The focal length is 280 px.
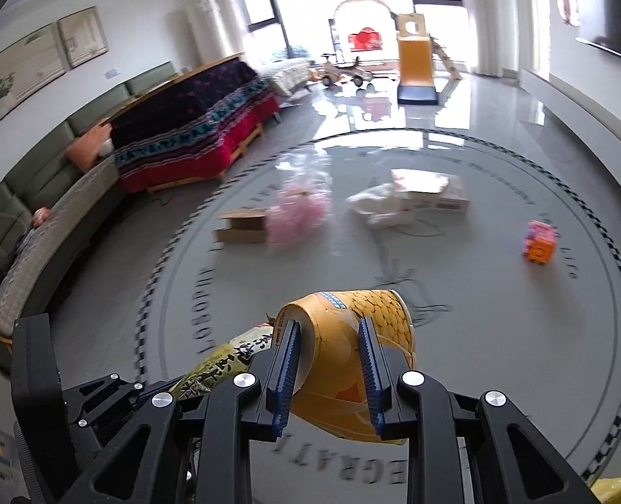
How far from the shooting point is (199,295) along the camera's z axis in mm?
363

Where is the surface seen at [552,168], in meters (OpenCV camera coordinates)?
(1.300, -0.472, 1.014)

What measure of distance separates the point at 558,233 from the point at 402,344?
0.35 metres

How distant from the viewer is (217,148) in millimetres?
1324

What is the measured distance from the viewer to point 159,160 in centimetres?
140.1

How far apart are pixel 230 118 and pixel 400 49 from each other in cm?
176.5

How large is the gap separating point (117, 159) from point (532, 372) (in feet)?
6.66

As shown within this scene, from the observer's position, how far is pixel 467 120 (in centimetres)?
151.3

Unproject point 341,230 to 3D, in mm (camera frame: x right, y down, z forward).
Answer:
(43, -31, 384)

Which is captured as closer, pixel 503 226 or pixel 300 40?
pixel 503 226

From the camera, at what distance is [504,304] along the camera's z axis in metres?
0.24

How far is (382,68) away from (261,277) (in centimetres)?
301.9

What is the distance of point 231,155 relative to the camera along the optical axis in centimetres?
152.6

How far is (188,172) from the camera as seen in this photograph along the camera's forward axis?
1430 millimetres

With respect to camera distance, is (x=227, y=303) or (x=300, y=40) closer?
(x=227, y=303)

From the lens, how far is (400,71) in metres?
2.01

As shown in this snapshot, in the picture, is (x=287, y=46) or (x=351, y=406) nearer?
(x=351, y=406)

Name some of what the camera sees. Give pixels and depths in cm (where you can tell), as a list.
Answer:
- crushable paper cup (357, 360)
- grey round rug (487, 316): 24.3 cm
